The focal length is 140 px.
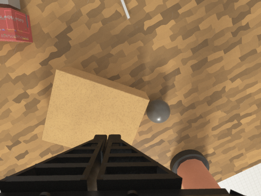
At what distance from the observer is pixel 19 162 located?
1.121 feet

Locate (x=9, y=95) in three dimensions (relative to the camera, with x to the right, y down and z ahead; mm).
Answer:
(-246, -5, 296)

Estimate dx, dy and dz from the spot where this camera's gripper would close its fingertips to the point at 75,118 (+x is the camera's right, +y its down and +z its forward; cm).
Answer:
(-7.9, 0.0, 13.7)

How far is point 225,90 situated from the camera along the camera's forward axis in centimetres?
31.0

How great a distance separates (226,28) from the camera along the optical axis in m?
0.28

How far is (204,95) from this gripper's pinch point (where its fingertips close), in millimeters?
267

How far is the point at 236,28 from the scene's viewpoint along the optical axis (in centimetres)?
27.6

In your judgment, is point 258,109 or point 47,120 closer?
point 47,120

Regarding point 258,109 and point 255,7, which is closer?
point 255,7

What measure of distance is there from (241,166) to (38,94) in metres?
0.51

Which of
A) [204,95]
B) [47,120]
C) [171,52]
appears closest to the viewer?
[47,120]

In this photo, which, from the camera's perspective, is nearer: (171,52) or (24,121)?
(171,52)

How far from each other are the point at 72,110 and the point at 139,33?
0.606 feet

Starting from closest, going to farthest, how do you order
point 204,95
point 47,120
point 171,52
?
point 47,120
point 171,52
point 204,95

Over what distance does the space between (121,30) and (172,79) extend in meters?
0.14

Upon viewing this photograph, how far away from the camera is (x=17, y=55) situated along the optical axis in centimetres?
27.5

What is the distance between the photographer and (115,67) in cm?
28.8

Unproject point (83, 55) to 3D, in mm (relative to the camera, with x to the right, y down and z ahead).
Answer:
(-90, -82, 279)

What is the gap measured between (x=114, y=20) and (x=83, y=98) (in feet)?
0.50

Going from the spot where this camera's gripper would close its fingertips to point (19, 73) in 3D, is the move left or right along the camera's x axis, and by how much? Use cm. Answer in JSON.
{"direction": "left", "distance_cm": 20.0}

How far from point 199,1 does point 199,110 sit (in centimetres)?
21.1

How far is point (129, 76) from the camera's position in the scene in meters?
0.29

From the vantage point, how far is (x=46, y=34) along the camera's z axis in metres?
0.27

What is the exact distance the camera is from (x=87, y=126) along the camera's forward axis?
0.26m

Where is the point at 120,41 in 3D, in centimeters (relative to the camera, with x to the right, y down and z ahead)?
(-1.9, -10.8, 27.4)

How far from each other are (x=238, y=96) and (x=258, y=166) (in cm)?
144.1
